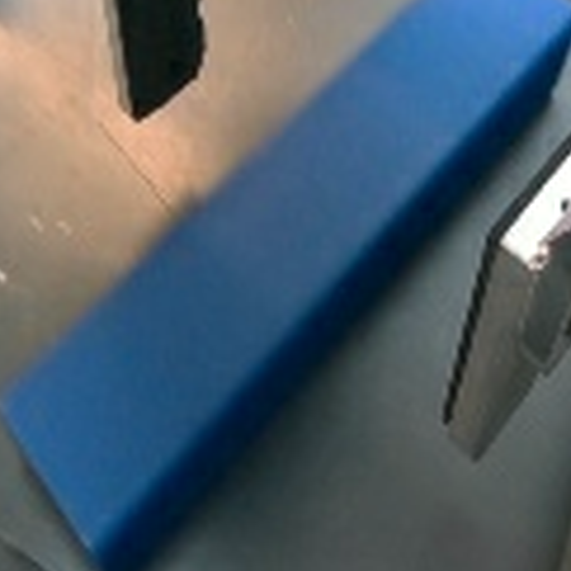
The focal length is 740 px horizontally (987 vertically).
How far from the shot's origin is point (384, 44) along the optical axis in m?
0.18

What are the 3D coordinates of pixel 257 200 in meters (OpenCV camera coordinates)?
(-0.006, -0.013, 0.158)

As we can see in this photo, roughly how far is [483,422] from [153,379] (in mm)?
61

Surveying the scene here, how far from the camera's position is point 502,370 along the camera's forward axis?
12.1cm

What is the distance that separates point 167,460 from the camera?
0.434 feet

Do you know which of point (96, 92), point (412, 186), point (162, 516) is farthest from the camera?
point (96, 92)

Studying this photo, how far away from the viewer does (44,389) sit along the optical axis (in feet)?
0.45

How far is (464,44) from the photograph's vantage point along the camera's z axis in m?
0.18

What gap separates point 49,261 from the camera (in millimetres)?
175

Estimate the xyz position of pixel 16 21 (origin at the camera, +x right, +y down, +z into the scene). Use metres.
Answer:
(-0.075, -0.055, 0.208)

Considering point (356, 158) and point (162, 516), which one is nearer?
point (162, 516)

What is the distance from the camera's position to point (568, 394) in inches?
6.45

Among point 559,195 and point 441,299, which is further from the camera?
point 441,299

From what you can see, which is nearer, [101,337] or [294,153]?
[101,337]

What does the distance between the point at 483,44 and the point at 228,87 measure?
0.07 m

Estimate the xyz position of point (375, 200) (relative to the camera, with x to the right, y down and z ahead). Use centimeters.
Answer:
(1.9, -1.3, 15.9)

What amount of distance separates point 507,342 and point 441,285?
0.06 metres

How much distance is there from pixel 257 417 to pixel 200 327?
18mm

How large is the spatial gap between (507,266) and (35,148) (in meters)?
0.13

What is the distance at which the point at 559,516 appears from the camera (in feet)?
0.50

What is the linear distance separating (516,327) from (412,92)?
70 millimetres

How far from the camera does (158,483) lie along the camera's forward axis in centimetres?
13.1

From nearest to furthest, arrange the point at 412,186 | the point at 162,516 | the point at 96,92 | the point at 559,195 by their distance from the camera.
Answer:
the point at 559,195
the point at 162,516
the point at 412,186
the point at 96,92
